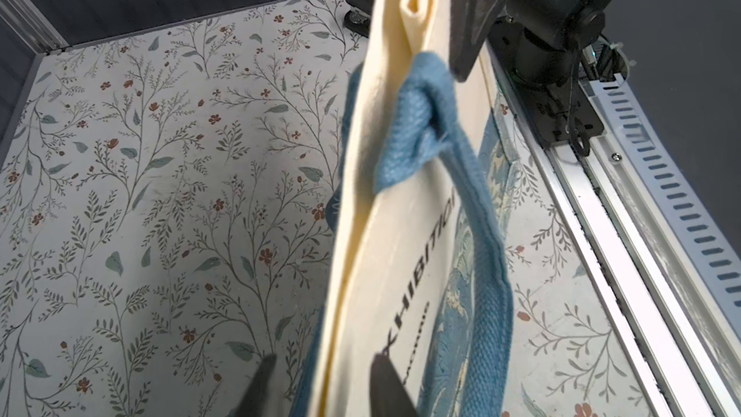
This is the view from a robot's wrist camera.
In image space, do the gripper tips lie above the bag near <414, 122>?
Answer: no
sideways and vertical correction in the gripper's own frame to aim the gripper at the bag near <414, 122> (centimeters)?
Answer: right: 2, then up: 5
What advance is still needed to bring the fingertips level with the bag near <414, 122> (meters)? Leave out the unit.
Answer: 0.03
